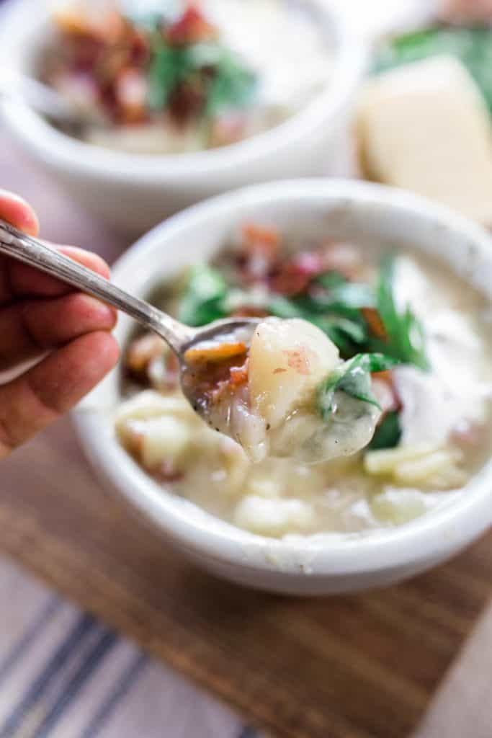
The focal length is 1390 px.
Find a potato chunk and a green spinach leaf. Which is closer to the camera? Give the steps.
Potato chunk: at (287, 367), depth ≈ 32.4 cm
Green spinach leaf: at (397, 323), depth ≈ 37.3 cm
Compare the depths: 32.4 < 37.3
Closer: potato chunk
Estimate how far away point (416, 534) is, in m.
0.34
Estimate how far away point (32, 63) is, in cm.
51.2
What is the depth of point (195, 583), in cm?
39.4
